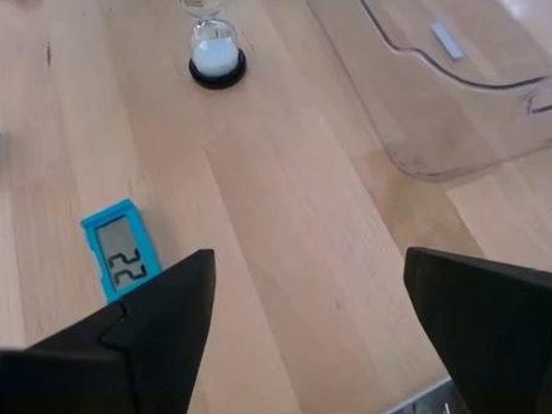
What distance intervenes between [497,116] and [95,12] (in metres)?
0.356

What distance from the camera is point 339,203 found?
10.65 inches

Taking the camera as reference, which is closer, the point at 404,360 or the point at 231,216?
the point at 404,360

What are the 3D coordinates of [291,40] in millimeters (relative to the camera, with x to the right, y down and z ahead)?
(13, -141, 336)

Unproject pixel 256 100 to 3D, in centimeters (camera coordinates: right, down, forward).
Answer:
(-1.5, -8.3, 31.1)

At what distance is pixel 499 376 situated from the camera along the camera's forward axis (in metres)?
0.071

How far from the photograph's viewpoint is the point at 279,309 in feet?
0.799

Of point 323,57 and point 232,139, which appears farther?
point 323,57

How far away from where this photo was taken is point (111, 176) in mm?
290

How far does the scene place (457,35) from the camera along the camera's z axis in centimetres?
32.8

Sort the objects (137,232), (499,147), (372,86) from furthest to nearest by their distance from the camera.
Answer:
(372,86) → (499,147) → (137,232)

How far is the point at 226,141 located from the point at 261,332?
13.9 centimetres

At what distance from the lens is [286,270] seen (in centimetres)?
25.3

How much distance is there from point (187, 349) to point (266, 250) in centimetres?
17.6

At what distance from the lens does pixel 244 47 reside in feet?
1.100

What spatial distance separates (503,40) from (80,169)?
1.145 feet

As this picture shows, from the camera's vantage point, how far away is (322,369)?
22.9cm

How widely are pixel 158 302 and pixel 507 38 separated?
1.190ft

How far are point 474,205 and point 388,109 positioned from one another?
9.4cm

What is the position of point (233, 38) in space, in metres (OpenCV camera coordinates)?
(-0.034, -0.133, 0.313)

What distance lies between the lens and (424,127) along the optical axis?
29.2 cm

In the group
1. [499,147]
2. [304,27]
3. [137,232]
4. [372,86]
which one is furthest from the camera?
[304,27]

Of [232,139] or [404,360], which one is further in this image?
[232,139]
